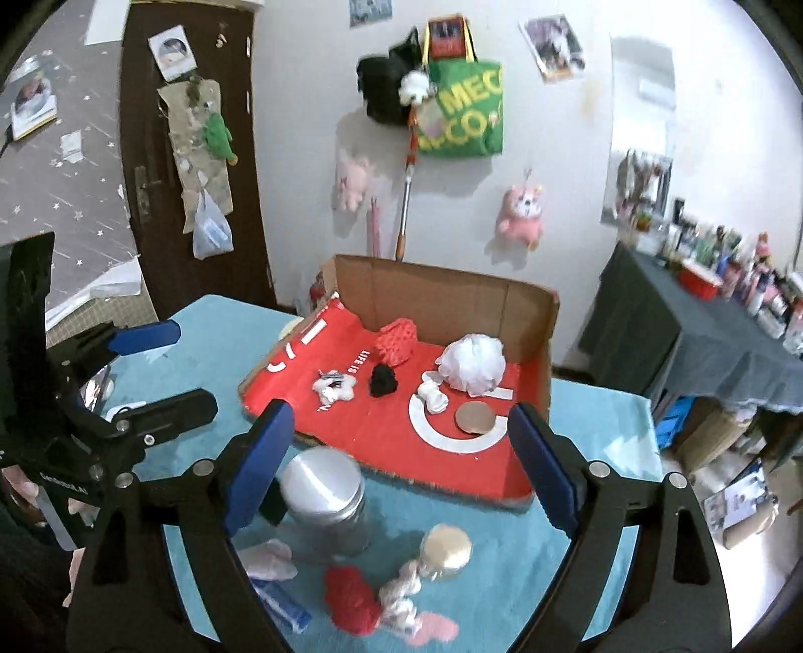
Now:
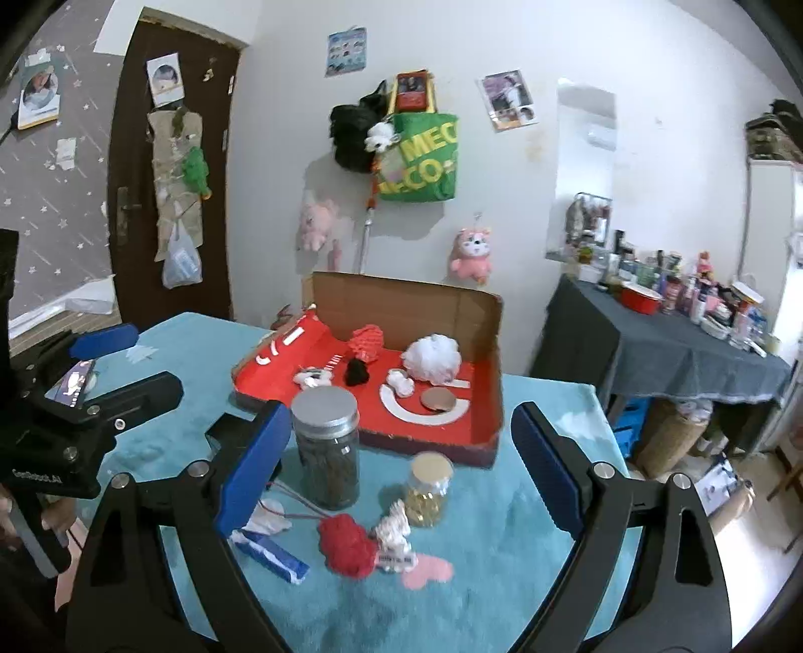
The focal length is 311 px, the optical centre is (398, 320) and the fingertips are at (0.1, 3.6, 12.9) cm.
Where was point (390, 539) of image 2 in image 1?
[394, 606]
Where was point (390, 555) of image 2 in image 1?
[392, 623]
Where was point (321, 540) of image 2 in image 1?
[326, 593]
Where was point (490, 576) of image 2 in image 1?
[494, 639]
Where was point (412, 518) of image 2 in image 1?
[425, 576]
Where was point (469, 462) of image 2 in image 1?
[499, 506]
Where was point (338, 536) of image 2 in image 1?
[342, 595]
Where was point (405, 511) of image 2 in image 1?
[417, 571]
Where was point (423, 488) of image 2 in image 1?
[433, 566]
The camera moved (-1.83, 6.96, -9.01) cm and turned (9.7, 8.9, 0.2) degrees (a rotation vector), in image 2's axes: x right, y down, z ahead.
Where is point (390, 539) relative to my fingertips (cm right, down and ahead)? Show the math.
Match in image 1: (394, 606)
Lens distortion: too large to triangulate
Estimated depth: about 21.5 cm
Right of the camera: about -0.7 cm
Down from the camera: about 18.5 cm
Offset = (right, down, depth) - fingertips = (-0.7, 18.5, 21.5) - (0.1, 3.6, 12.9) = (-0.8, 14.9, 8.6) cm
Would closing now pinch that exact spot? no
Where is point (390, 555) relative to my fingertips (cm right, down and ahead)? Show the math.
Match in image 1: (392, 623)
Lens distortion: too large to triangulate
Estimated depth: about 20.3 cm
Right of the camera: about -0.7 cm
Down from the camera: about 19.4 cm
Offset = (right, down, depth) - fingertips = (-0.7, 19.4, 20.3) - (0.1, 3.6, 12.9) = (-0.8, 15.8, 7.4) cm
Would closing now pinch that exact spot? no
